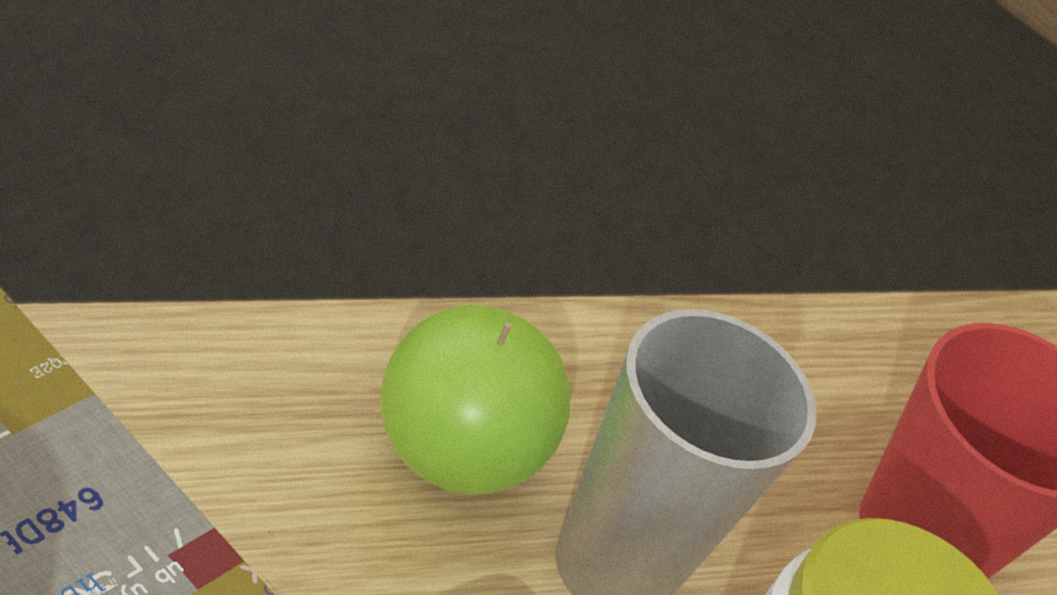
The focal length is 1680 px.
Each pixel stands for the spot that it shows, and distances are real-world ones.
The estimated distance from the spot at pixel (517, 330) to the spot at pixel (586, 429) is 81 mm.
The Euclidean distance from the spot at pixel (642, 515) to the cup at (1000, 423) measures 194 mm.
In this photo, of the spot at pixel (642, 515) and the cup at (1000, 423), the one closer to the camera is the spot at pixel (642, 515).
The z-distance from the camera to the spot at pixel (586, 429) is 674 mm.
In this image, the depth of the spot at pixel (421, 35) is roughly 2352 mm.
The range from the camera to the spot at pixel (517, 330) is 609 mm.
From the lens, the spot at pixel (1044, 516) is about 615 mm away.
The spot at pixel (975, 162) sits 2546 mm from the camera.
